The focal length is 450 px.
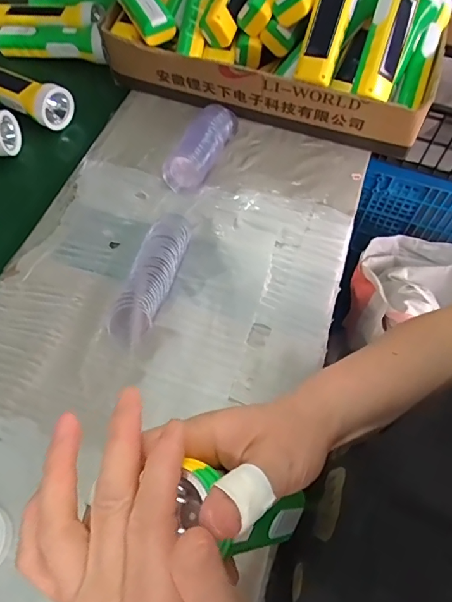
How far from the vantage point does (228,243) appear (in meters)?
0.49

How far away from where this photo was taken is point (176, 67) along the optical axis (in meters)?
0.54

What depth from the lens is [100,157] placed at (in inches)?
21.52

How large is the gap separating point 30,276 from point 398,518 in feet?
1.30

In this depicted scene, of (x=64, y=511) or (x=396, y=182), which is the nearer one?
(x=64, y=511)

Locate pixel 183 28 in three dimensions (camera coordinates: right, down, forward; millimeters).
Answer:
(-53, -340, 541)

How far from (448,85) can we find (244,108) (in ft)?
1.76

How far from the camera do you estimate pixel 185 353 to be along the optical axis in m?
0.43

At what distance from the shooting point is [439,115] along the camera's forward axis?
0.70 meters

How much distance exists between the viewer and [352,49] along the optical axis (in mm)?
574

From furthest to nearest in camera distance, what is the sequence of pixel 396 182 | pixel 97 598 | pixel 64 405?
pixel 396 182
pixel 64 405
pixel 97 598

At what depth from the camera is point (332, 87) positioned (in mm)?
506

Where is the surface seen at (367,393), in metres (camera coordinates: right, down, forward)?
(0.094, 0.061, 0.301)

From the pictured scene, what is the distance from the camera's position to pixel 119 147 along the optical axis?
1.825 feet

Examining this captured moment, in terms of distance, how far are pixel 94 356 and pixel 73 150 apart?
1.103 feet

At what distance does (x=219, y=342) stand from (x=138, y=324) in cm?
8.1

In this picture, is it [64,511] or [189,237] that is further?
[189,237]

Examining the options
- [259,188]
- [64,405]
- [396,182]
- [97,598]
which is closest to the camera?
[97,598]

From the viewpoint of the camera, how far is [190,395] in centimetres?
41.0

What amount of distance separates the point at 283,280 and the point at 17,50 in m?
0.53

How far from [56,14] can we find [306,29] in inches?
15.37

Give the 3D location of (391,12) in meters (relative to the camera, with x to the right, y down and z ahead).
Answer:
(0.178, -0.310, 0.470)

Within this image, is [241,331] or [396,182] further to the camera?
[396,182]
